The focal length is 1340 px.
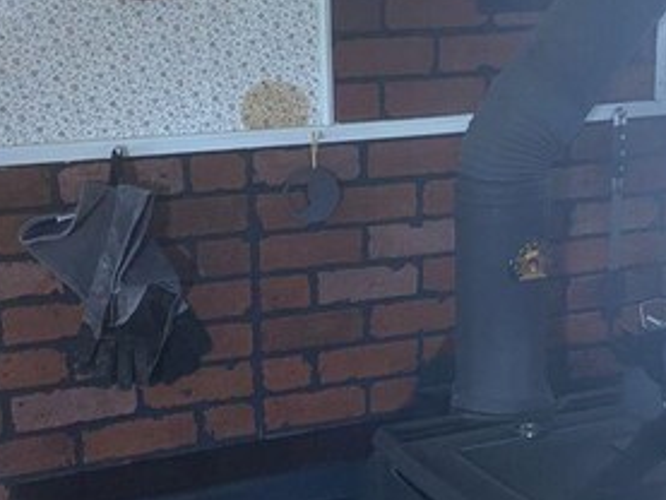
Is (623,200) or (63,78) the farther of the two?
(623,200)

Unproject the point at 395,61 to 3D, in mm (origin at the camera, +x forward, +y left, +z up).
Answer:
(2409, -112, 335)

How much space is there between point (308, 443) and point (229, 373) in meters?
0.19

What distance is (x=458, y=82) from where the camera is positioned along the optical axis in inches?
96.9

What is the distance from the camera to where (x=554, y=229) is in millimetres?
2597

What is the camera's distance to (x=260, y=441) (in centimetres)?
242

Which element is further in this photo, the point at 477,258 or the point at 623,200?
the point at 623,200

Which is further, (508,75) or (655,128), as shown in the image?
(655,128)

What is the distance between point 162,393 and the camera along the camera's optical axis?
2.34 m

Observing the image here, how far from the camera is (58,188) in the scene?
7.24 ft

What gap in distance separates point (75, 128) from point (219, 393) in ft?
1.74

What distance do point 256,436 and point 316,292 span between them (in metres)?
0.28

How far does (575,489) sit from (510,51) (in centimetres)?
91

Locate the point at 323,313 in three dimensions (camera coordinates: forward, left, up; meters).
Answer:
(2.43, 0.02, -0.12)

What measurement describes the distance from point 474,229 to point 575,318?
1.70 feet

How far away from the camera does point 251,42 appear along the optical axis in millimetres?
2307

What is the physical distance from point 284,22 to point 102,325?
0.61 metres

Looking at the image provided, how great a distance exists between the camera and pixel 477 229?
2221 mm

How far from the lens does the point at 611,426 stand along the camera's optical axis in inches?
86.6

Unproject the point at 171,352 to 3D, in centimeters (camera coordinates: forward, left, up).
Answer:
(228, 28, -17)

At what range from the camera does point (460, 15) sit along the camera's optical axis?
8.00 ft
